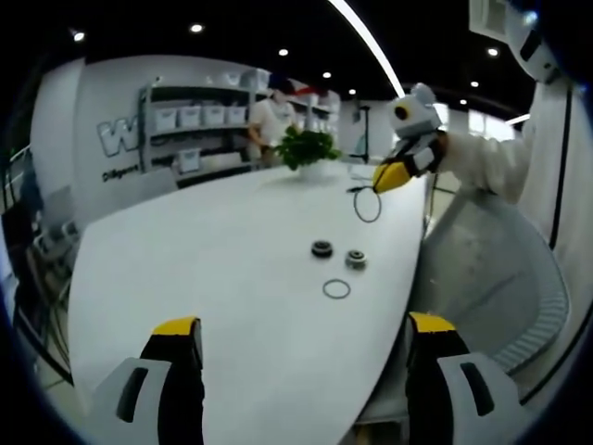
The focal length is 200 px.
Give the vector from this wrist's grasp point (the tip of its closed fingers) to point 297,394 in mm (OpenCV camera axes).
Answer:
(-6, 111, 32)

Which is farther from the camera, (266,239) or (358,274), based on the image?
(266,239)

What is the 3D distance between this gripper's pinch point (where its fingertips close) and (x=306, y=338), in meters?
0.13

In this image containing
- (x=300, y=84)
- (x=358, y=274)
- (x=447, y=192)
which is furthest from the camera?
(x=447, y=192)

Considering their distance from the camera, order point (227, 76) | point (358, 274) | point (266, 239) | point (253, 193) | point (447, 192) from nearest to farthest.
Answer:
point (358, 274)
point (266, 239)
point (253, 193)
point (227, 76)
point (447, 192)

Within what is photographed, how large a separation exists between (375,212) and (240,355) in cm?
57.7

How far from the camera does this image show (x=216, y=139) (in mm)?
2621

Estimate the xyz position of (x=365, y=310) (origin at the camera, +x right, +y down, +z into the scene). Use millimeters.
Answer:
(94, 120, 257)

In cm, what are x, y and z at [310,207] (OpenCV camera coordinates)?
(3.5, -6.9, 66.9)

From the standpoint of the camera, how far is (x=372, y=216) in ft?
1.94

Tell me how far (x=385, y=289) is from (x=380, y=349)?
120 mm

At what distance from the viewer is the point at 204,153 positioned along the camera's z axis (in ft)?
8.36

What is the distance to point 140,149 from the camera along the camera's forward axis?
1.71 metres

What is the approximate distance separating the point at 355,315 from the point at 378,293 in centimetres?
6.5

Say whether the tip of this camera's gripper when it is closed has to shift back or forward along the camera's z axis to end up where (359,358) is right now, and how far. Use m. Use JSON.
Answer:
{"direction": "forward", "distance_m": 0.071}

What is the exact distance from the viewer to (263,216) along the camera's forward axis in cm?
59.1

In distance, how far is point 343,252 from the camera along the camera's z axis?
15.89 inches

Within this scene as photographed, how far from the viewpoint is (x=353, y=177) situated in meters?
1.22

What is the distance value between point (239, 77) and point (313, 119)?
1.99 meters

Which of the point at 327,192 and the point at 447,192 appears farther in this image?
the point at 447,192

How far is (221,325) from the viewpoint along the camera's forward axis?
0.23 metres

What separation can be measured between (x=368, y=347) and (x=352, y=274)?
148 mm

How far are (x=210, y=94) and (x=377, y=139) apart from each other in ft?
14.27

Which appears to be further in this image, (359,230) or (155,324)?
(359,230)

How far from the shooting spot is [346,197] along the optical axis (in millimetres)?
791

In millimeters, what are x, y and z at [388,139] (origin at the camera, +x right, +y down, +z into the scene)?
(2382, -2371, 4576)

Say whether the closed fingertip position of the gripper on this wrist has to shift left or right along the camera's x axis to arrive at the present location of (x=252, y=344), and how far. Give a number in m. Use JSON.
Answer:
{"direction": "left", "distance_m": 0.062}
